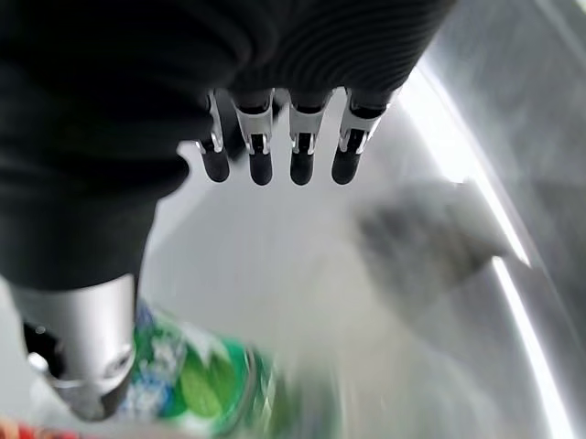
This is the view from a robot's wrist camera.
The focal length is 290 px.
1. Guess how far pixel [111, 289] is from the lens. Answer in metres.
0.078 metres
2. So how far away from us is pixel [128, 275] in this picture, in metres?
0.081 metres
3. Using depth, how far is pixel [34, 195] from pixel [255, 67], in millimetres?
57 millimetres
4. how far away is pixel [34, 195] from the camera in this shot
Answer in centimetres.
5.7 centimetres
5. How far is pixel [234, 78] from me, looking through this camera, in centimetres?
7.8 centimetres
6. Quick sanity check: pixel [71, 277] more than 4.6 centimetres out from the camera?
yes
